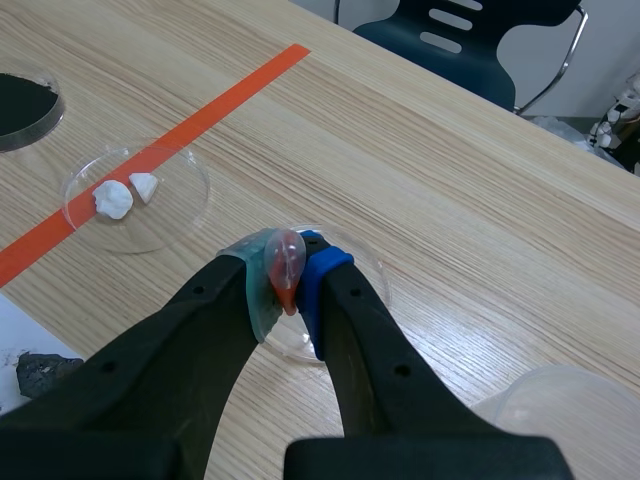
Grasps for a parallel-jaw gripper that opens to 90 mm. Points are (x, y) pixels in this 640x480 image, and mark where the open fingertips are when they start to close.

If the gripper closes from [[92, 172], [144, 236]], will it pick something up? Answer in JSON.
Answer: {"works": true}

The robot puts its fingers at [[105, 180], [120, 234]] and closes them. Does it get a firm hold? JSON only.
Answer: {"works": true}

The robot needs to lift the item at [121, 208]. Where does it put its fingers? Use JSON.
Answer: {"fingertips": [[96, 169], [134, 245]]}

